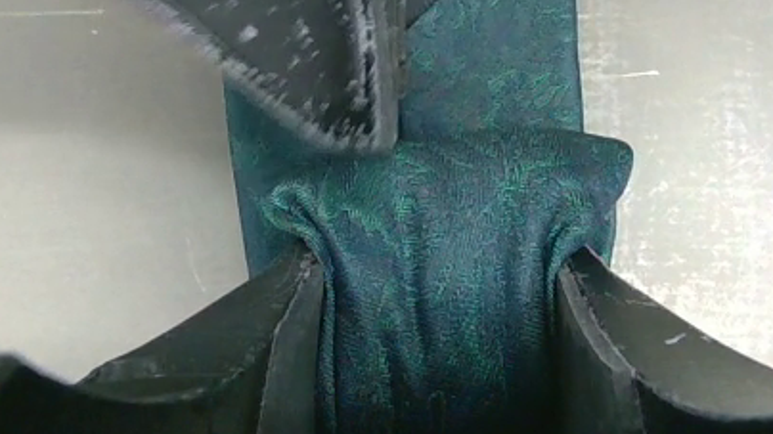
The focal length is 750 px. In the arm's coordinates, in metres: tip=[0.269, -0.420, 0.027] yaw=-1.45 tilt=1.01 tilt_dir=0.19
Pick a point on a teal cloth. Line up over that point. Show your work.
Teal cloth: at (441, 239)
Going straight down, the gripper lands at: (441, 231)
Gap right in the image ≈ 0.004 m
Gap up in the image ≈ -0.001 m
Image right, in the arm's axes = (cos(yaw), sin(yaw)) = (cos(-1.45), sin(-1.45)) = (0.121, -0.993)
Image up, in the arm's axes = (-sin(yaw), cos(yaw)) = (0.993, 0.121)
Move = gap right * image right + gap up * image up = 0.004 * (0.121, -0.993) + (-0.001) * (0.993, 0.121) = (-0.001, -0.004) m
New position = tip + move = (0.269, -0.420) + (-0.001, -0.004) = (0.268, -0.424) m
Length of the move = sqrt((-0.001)^2 + (-0.004)^2) = 0.004 m
Already lined up (within 0.02 m)? 0.004 < 0.02, so yes
